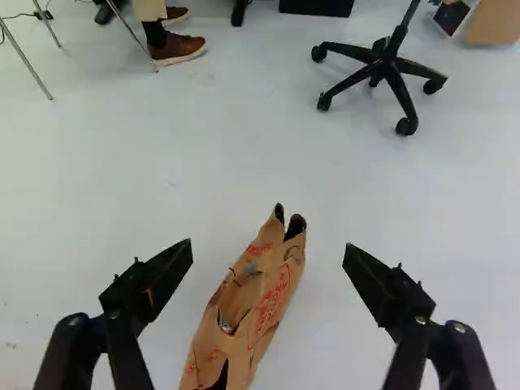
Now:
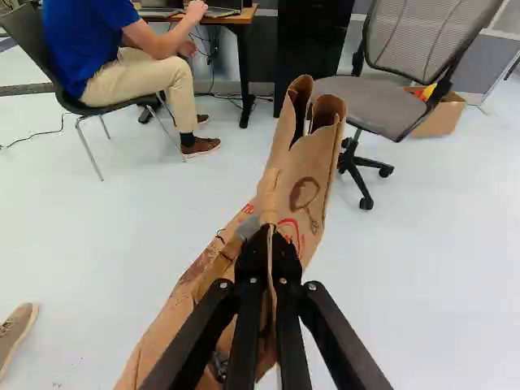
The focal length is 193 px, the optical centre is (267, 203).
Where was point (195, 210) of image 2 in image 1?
[172, 134]
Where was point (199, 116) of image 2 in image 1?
[175, 9]
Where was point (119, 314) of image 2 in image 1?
[80, 264]
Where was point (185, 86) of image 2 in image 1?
out of view
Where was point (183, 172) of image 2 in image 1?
[155, 85]
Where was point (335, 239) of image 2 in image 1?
[361, 172]
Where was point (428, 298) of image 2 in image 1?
[478, 247]
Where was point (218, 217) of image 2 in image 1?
[203, 143]
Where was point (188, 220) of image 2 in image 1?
[164, 147]
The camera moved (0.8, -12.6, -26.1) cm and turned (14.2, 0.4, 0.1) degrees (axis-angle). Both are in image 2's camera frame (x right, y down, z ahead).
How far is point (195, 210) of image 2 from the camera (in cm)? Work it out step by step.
Match in image 1: (172, 134)
Lens distortion: small
Without the rotation = (172, 134) rotated by (-14.2, -0.4, -0.1) degrees = (175, 185)
Shift in y = 185 - 210 = -25 px
Pixels from centre = 185 - 203 = -18 px
Depth = (focal length · move down - pixels from centre · move ahead) / shift = (193 · (-12.6) - (-18) · (-26.1)) / (-25) = (-2431.8 - 469.8) / (-25) = -2901.6 / (-25) = 116.1 cm
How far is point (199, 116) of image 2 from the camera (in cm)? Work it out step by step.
Match in image 1: (175, 9)
Lens distortion: too large to triangulate
Depth ≈ 169.6 cm
